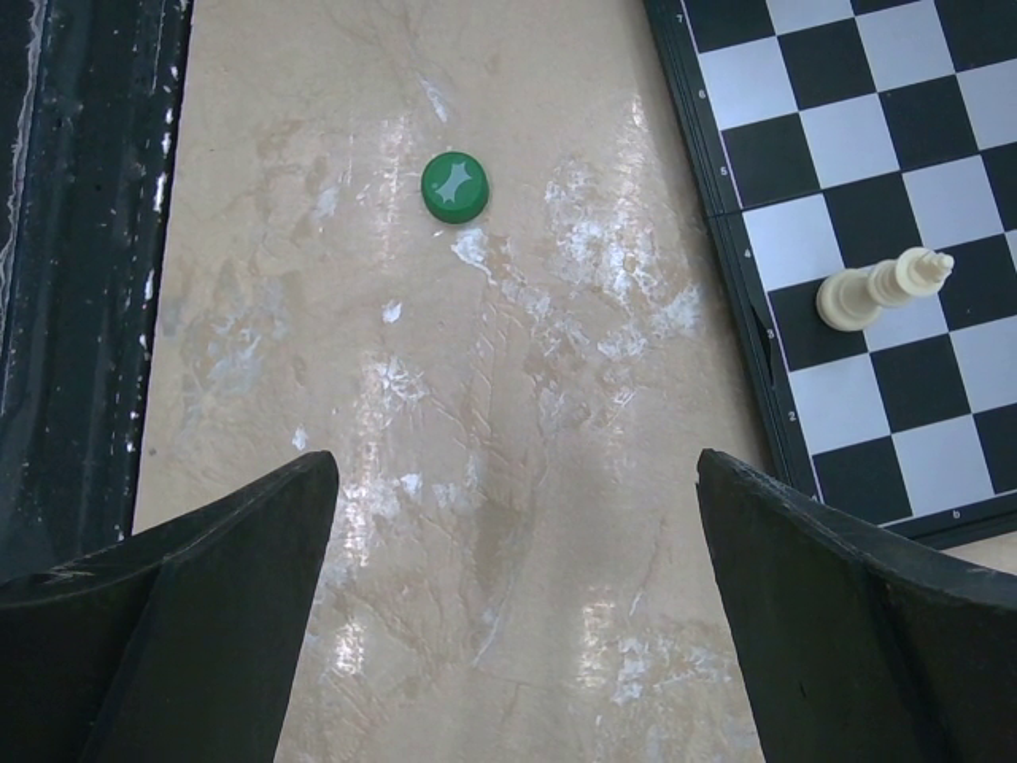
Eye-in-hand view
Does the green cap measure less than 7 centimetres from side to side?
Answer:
Yes.
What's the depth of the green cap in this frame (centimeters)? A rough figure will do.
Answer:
Somewhere near 27 centimetres.
